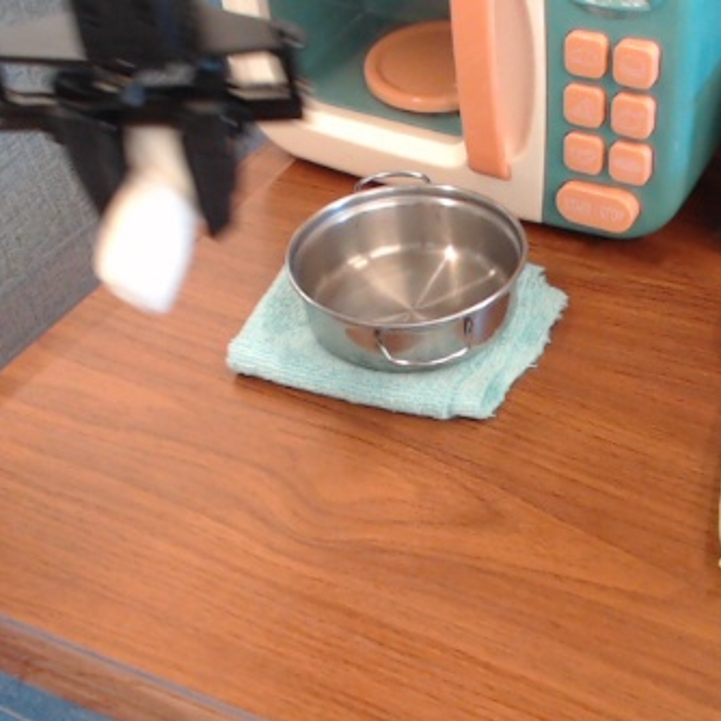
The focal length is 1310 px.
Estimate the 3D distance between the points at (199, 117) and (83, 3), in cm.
4.6
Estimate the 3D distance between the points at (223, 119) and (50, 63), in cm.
5.3
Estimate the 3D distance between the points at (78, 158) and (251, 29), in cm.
7.0
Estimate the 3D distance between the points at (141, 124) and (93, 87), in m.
0.019
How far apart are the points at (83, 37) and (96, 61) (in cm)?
0.8
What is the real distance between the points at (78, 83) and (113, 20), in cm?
3.0
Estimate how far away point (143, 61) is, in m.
0.398
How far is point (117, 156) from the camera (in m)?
0.434
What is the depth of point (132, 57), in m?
0.397
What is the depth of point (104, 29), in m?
0.390
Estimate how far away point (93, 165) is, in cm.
42.3
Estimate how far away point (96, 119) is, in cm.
41.0
